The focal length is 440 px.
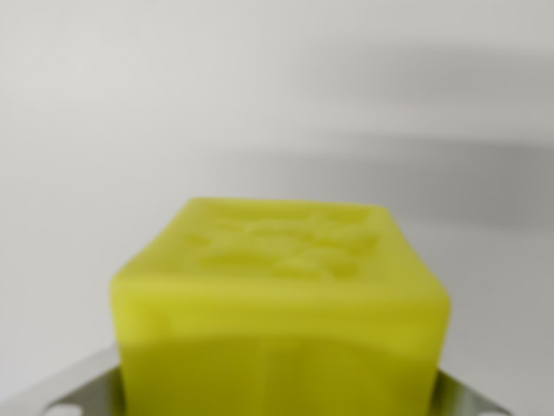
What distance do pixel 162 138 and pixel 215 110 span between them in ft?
0.143

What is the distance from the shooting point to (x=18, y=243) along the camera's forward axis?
330 mm

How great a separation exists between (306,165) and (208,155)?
71mm

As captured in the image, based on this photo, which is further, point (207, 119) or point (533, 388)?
point (533, 388)

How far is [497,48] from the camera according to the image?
0.944 ft

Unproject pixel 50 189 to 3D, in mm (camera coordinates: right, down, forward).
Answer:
(-169, -14, 320)

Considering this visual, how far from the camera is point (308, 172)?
1.037 feet

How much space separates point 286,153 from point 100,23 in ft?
0.490

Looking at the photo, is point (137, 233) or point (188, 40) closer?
point (188, 40)

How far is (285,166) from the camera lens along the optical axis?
31.6 cm

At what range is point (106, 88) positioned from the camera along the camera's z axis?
30.2 cm

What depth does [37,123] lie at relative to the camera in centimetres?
30.8

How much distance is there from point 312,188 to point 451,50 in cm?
12.9

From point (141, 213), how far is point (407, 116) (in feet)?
0.667

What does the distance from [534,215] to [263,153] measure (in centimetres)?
20.0

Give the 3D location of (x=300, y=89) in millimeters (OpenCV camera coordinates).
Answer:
(12, -82, 301)

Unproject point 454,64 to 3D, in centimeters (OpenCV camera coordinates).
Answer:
(11.3, -9.6, 29.2)

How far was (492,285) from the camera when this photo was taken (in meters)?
0.333

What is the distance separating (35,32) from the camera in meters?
0.292

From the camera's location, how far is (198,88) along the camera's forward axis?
11.94 inches

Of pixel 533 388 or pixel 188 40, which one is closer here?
pixel 188 40
